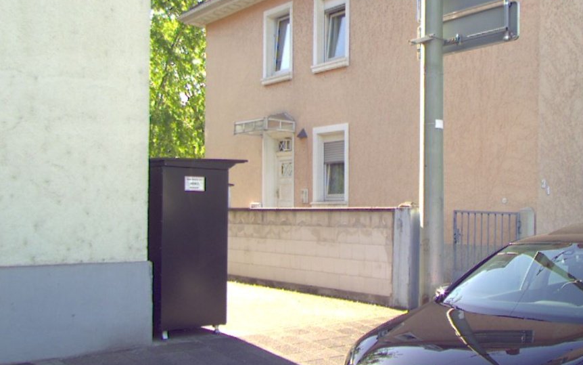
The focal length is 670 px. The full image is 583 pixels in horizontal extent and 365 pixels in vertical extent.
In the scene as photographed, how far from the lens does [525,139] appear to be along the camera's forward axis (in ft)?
40.2

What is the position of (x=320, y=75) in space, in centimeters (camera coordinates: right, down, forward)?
(74, -255, 1682)

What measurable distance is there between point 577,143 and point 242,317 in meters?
7.72

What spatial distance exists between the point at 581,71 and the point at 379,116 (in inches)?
171

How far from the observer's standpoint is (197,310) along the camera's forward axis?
765 centimetres

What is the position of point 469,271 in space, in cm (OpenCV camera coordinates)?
(126, 61, 471)

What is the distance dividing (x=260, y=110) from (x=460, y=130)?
7042 mm

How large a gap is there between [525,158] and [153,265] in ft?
25.1

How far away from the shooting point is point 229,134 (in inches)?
793

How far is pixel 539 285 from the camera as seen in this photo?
526 cm

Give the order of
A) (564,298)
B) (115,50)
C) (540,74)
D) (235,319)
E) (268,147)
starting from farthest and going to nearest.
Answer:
(268,147) → (540,74) → (235,319) → (115,50) → (564,298)

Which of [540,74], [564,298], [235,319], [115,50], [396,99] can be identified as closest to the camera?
[564,298]

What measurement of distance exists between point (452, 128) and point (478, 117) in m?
0.64

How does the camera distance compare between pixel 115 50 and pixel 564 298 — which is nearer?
pixel 564 298

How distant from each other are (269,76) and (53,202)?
12274 millimetres

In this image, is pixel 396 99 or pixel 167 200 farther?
pixel 396 99

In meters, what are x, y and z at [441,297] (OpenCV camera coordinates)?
(1.03, 0.76, 4.55)

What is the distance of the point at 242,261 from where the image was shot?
43.5ft

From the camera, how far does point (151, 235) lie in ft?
25.1

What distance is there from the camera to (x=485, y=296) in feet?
15.0

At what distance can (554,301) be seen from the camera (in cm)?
524

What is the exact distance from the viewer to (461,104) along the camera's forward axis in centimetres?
1339

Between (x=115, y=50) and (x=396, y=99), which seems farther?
(x=396, y=99)
